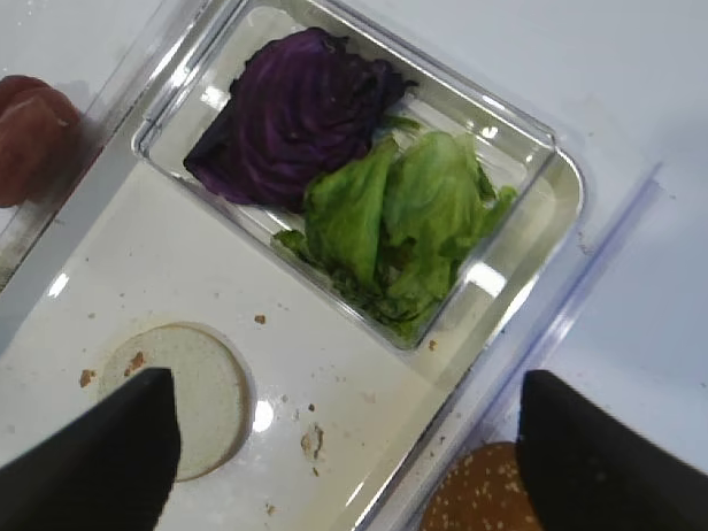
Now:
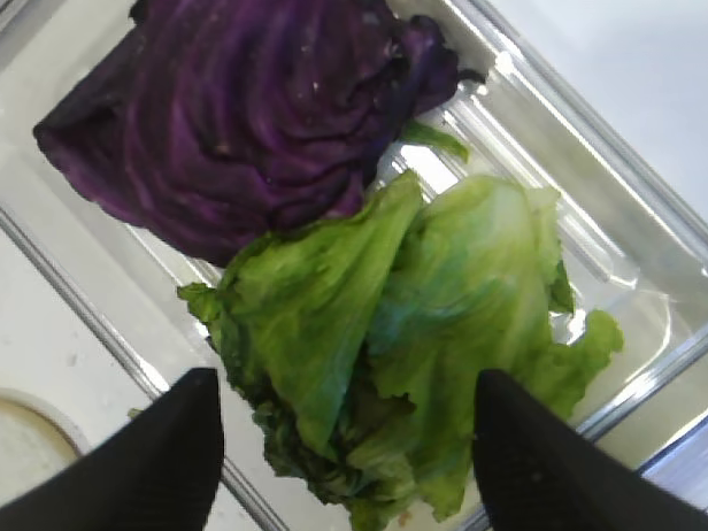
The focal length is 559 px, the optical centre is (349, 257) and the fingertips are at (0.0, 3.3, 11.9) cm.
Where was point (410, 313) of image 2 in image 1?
[403, 206]
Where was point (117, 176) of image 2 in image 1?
[230, 178]
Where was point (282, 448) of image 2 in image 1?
[350, 289]
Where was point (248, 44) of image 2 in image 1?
[297, 84]
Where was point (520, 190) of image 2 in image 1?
[449, 135]
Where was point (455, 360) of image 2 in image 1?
[431, 224]
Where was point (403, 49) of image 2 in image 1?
[373, 74]
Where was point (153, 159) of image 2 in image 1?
[257, 152]
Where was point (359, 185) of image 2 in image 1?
[364, 146]
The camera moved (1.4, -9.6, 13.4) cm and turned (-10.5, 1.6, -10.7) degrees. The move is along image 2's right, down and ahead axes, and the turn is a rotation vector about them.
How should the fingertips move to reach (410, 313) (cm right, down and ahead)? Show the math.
Same point in image 1: (403, 206)
Lens distortion: small
Corrected for the turn = (403, 206) rotated by (10.5, -1.6, 10.7) degrees = (407, 111)
Disparity in y = 111 - 313 = -202 px
Pixels from centre = 111 - 257 = -146 px
Depth = (focal length × move down - pixels from centre × move ahead) / disparity = (559 × (-9.6) - (-146) × 13.4) / (-202) = (-5366.4 - (-1956.4)) / (-202) = -3410 / (-202) = 16.9 cm
Right of the camera = (x - centre x) × depth / focal length = (410 - 349) × 16.9 / 559 = 1.8 cm
Down from the camera = (y - centre y) × depth / focal length = (313 - 257) × 16.9 / 559 = 1.7 cm
Offset = (right, down, depth) - fingertips = (1.8, 1.7, 16.9) - (0.0, 3.3, 11.9) = (1.8, -1.6, 5.0) cm
Is that point where the fingertips would close? no
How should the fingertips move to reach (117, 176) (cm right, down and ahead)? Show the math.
Same point in image 1: (230, 178)
Lens distortion: small
Corrected for the turn = (230, 178) rotated by (10.5, -1.6, 10.7) degrees = (235, 45)
Disparity in y = 45 - 176 = -131 px
Pixels from centre = 45 - 257 = -212 px
Depth = (focal length × move down - pixels from centre × move ahead) / disparity = (559 × (-9.6) - (-212) × 13.4) / (-131) = (-5366.4 - (-2840.8)) / (-131) = -2525.6 / (-131) = 19.3 cm
Right of the camera = (x - centre x) × depth / focal length = (117 - 349) × 19.3 / 559 = -8.0 cm
Down from the camera = (y - centre y) × depth / focal length = (176 - 257) × 19.3 / 559 = -2.8 cm
Offset = (right, down, depth) - fingertips = (-8.0, -2.8, 19.3) - (0.0, 3.3, 11.9) = (-8.0, -6.1, 7.4) cm
Is that point where the fingertips would close? no
